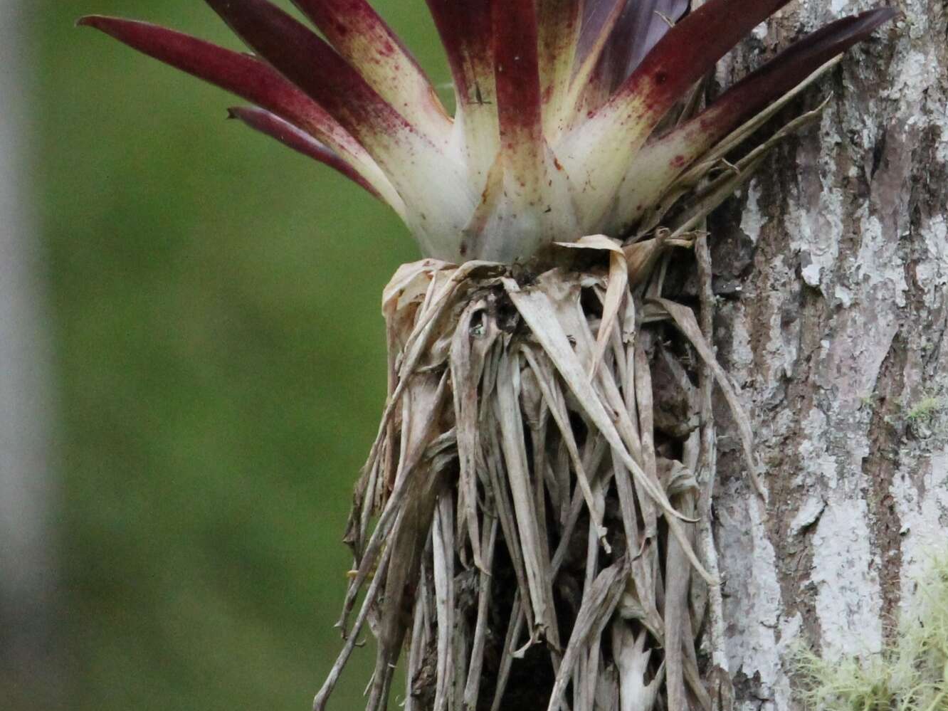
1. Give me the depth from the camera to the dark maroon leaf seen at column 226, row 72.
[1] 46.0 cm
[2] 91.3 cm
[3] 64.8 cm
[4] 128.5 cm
[4] 128.5 cm
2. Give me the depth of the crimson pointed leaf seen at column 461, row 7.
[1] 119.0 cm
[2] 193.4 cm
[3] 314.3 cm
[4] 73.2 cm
[1] 119.0 cm
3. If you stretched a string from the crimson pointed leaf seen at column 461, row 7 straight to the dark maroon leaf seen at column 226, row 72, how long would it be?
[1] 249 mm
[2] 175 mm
[2] 175 mm
